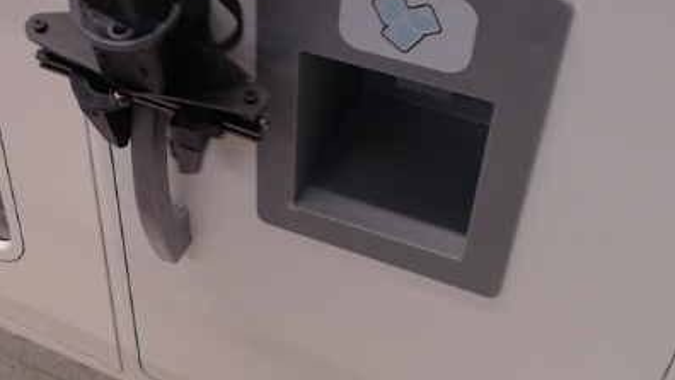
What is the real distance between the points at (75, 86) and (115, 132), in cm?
3.7
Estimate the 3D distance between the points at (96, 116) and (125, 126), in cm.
2.6
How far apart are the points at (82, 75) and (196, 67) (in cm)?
5.0
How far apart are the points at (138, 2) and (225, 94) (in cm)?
6.6
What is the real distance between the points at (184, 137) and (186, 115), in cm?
1.0
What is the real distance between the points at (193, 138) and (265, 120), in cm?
2.9
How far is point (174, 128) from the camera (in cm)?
41.4
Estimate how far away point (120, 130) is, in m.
0.458
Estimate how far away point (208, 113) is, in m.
0.409
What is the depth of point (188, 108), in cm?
41.1
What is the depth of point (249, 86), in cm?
39.6
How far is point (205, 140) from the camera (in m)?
0.419
